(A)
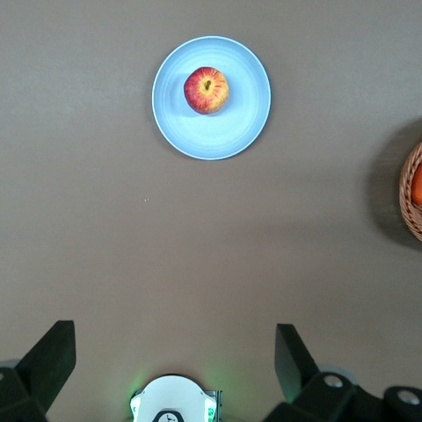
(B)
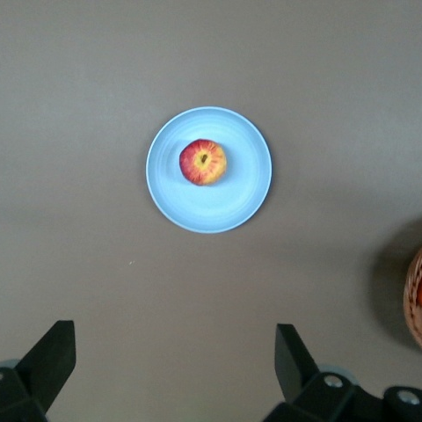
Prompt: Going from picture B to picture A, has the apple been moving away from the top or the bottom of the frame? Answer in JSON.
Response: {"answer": "the bottom"}

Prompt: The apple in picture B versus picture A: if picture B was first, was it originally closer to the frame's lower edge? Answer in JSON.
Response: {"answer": "yes"}

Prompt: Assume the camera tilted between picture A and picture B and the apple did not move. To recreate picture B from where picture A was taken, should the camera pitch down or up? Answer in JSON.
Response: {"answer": "up"}

